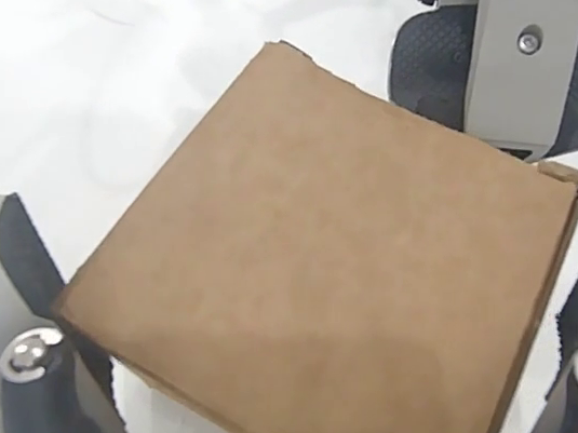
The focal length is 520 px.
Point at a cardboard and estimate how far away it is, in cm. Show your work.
Position in the image: (333, 270)
Opposite edges: (140, 196), (523, 364)
Apparent size = √((523 - 140)² + (364 - 196)²) = 418 px
True size ≈ 8.1 cm
Depth = focal length × true size / apparent size = 520 × 8.1 / 418 = 10.1 cm
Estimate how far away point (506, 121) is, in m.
0.12
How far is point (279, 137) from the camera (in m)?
0.11
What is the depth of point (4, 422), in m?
0.07
